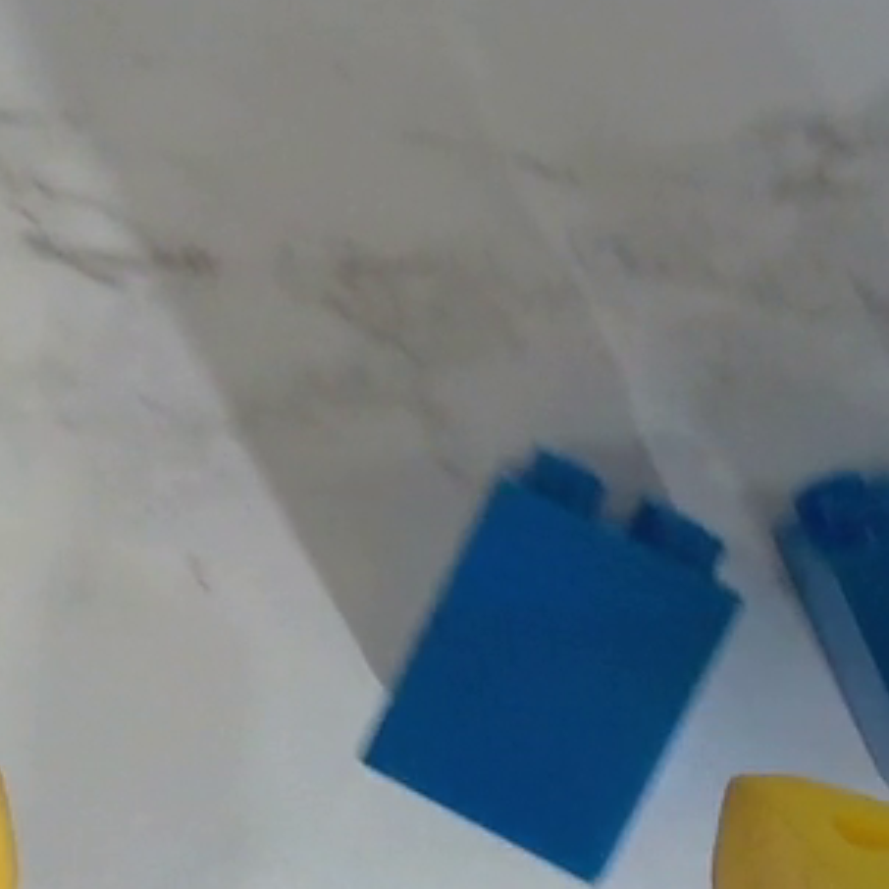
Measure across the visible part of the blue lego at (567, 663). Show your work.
Actual span ≈ 3.0 cm
Edges: (440, 599), (679, 720)
Span in pixels = √((679 - 440)² + (720 - 599)²) = 268 px
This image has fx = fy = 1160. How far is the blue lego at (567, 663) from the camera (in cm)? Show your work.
Distance from the camera = focal length · actual span / span in pixels = 1160 · 3.0 / 268 = 13.0 cm
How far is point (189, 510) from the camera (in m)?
0.173
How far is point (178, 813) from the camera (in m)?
0.173
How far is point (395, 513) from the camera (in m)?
0.169
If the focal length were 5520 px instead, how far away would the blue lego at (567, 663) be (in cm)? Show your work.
Distance from the camera = focal length · actual span / span in pixels = 5520 · 3.0 / 268 = 61.8 cm
